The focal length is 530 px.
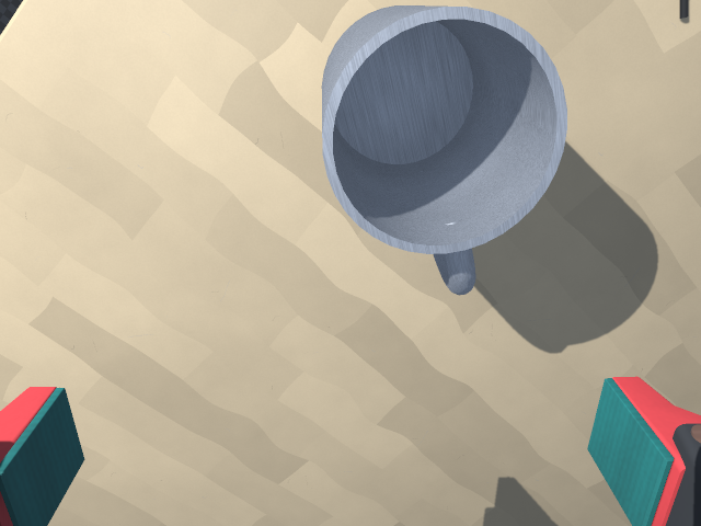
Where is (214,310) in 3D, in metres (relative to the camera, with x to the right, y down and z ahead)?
(-0.074, 0.026, 0.288)

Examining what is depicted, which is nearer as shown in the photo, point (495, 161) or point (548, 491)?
point (495, 161)

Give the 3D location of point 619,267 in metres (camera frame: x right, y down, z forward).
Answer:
(0.146, 0.003, 0.289)

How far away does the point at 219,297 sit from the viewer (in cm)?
28.4

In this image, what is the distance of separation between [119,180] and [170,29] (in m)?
0.07

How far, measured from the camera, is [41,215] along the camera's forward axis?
0.26 m

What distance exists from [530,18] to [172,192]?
7.17 inches

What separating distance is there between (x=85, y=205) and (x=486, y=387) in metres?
0.24

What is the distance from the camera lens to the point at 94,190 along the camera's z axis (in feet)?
0.84

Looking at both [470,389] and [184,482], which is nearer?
[470,389]

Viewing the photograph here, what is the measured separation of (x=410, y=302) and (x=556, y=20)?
0.15 meters

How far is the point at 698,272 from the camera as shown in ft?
0.96

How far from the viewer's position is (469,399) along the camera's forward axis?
0.32 meters

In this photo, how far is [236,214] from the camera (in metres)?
0.26

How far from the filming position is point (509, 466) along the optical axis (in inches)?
13.81

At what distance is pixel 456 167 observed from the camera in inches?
8.79

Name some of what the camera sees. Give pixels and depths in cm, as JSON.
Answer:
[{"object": "mug", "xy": [440, 129], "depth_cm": 24.7}]

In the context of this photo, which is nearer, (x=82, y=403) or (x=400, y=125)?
(x=400, y=125)
